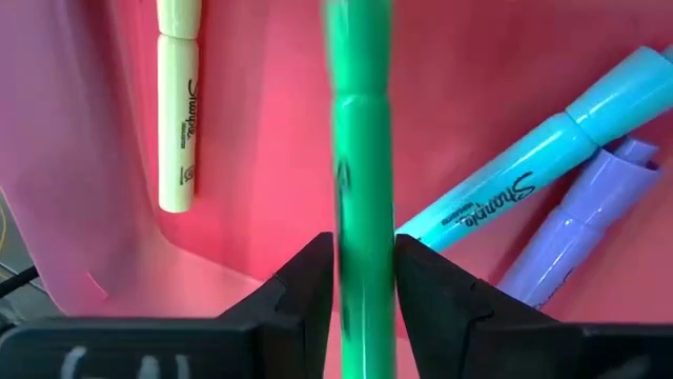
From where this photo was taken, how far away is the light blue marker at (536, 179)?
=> Approximately 10.9 cm
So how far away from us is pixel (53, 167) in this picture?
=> Approximately 15.4 cm
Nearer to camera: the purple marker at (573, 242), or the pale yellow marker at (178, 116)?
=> The purple marker
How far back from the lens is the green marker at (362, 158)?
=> Approximately 9.0 cm
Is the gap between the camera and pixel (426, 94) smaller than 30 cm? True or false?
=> True
